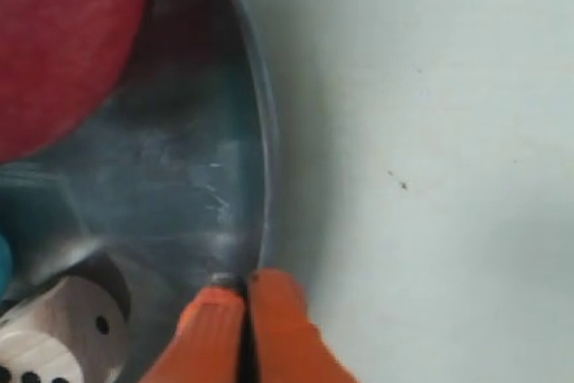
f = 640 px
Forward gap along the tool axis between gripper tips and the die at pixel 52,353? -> 1.4 inches.
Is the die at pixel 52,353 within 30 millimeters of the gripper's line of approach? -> No.
